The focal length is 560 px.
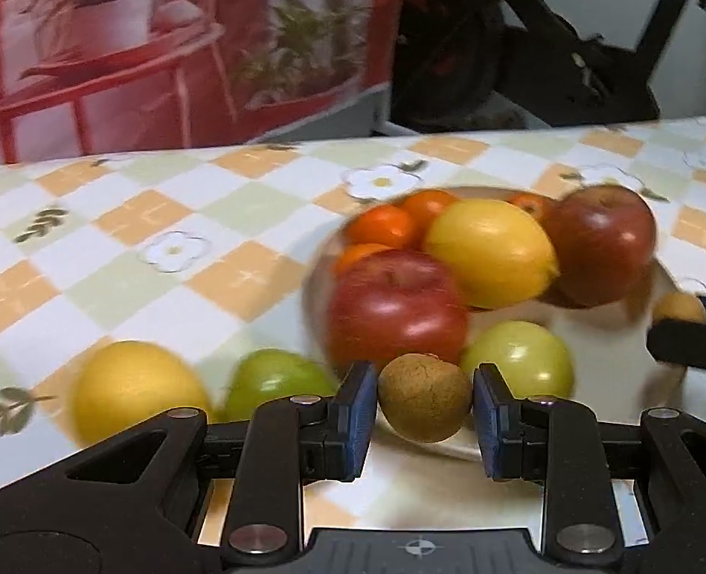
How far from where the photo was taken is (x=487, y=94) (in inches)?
50.80

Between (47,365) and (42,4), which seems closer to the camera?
(47,365)

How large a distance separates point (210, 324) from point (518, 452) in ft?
0.697

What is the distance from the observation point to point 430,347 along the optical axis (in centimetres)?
21.0

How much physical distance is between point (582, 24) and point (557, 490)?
58.73 inches

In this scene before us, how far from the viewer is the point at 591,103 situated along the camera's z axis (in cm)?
114.9

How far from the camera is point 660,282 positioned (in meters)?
0.271

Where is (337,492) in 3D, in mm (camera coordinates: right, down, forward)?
(-8, 82, 214)

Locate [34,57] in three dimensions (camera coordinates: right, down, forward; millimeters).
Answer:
(-463, -308, 648)

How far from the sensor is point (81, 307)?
0.296 metres

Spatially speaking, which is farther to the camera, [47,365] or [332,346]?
[47,365]

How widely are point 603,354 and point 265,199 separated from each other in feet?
0.794

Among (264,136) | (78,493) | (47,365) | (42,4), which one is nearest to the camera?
(78,493)

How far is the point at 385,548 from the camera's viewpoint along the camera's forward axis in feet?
0.203

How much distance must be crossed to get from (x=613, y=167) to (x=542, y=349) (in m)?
0.283

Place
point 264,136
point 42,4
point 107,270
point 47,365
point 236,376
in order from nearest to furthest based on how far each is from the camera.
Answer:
point 236,376 → point 47,365 → point 107,270 → point 42,4 → point 264,136

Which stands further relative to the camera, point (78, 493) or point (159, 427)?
point (159, 427)

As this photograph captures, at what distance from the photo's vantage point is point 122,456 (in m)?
0.086

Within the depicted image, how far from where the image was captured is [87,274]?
12.51 inches

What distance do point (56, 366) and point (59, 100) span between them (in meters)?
0.622

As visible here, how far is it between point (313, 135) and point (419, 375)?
112.1cm

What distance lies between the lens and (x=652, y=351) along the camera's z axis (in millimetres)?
195

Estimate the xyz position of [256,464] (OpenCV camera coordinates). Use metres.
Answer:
(-0.015, 0.027, 0.081)
